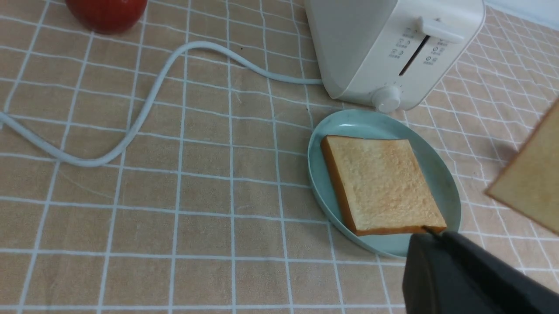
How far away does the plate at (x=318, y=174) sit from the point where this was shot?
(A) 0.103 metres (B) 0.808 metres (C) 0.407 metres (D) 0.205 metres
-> C
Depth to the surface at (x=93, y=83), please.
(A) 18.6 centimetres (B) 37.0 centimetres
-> B
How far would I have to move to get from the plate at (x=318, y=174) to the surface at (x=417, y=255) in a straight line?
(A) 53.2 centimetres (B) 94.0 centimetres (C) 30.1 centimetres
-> C
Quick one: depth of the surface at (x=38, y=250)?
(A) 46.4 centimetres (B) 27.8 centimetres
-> B
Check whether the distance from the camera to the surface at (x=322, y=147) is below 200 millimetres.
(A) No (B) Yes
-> A
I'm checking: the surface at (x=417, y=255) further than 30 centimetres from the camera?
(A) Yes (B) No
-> B
